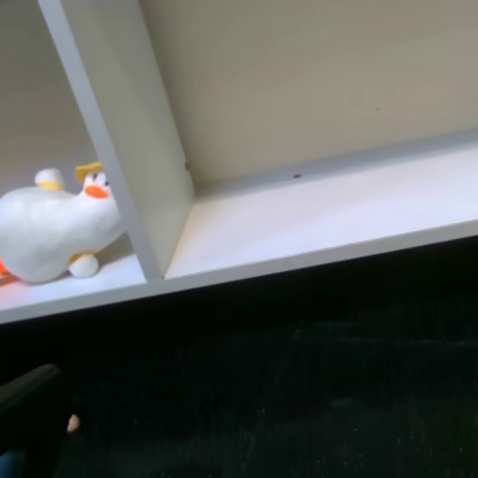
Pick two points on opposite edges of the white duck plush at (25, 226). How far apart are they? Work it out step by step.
True size ≈ 7.5 cm
Edges: (19, 189), (36, 282)
Apparent size = √((36 - 19)² + (282 - 189)²) = 95 px
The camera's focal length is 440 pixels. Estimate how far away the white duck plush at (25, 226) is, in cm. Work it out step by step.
Depth = focal length × true size / apparent size = 440 × 7.5 / 95 = 34.7 cm
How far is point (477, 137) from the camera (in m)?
0.447
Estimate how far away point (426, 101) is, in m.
0.457
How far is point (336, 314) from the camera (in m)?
0.381
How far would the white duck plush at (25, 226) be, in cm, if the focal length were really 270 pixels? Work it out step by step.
Depth = focal length × true size / apparent size = 270 × 7.5 / 95 = 21.3 cm
